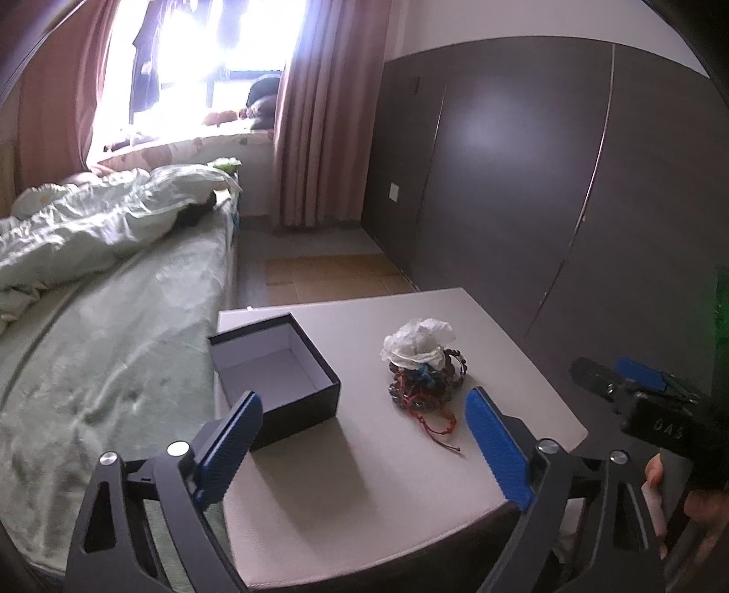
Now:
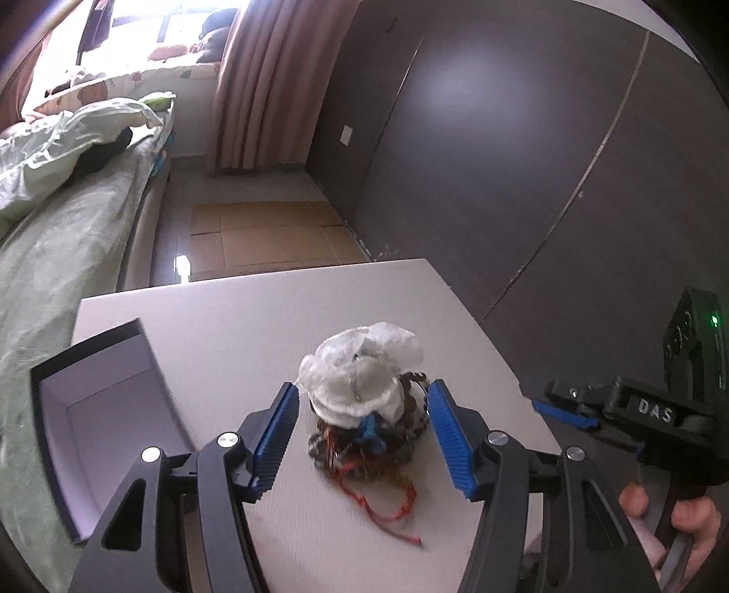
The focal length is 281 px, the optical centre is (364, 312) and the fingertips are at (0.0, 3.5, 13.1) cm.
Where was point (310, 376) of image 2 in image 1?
[390, 345]
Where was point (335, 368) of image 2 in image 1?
[404, 339]
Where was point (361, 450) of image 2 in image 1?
[420, 388]
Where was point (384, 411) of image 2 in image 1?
[432, 362]
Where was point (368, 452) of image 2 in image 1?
[424, 388]
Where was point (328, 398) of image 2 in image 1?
[400, 354]
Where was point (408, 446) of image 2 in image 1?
[449, 388]
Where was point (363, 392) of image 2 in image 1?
[420, 352]
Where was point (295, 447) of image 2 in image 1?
[381, 392]
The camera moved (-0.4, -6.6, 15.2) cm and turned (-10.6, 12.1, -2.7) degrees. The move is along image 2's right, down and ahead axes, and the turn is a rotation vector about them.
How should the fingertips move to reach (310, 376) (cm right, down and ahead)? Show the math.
In image 1: (390, 345)
Lens distortion: small
Without the rotation = (390, 345) rotated by (10.6, -12.1, 2.7) degrees = (330, 292)
Disparity in y = 292 - 376 = -84 px
Pixels from centre = 292 - 312 = -20 px
Depth = (focal length × move down - pixels from centre × move ahead) / disparity = (281 × (-6.6) - (-20) × 15.2) / (-84) = (-1854.6 - (-304)) / (-84) = -1550.6 / (-84) = 18.5 cm
Right of the camera ≈ -3.7 cm
Down from the camera ≈ 4.3 cm
Offset = (right, down, depth) - fingertips = (-3.7, 4.3, 18.5) - (0.0, 3.5, 13.1) = (-3.7, 0.8, 5.4) cm
Between the fingers? no
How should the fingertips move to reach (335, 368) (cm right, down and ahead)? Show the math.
In image 1: (404, 339)
Lens distortion: small
Without the rotation = (404, 339) rotated by (10.6, -12.1, 2.7) degrees = (344, 287)
Disparity in y = 287 - 368 = -81 px
Pixels from centre = 287 - 312 = -25 px
Depth = (focal length × move down - pixels from centre × move ahead) / disparity = (281 × (-6.6) - (-25) × 15.2) / (-81) = (-1854.6 - (-380)) / (-81) = -1474.6 / (-81) = 18.2 cm
Right of the camera = (x - centre x) × depth / focal length = (335 - 364) × 18.2 / 281 = -1.9 cm
Down from the camera = (y - centre y) × depth / focal length = (368 - 312) × 18.2 / 281 = 3.6 cm
Offset = (right, down, depth) - fingertips = (-1.9, 3.6, 18.2) - (0.0, 3.5, 13.1) = (-1.9, 0.1, 5.1) cm
Between the fingers? no
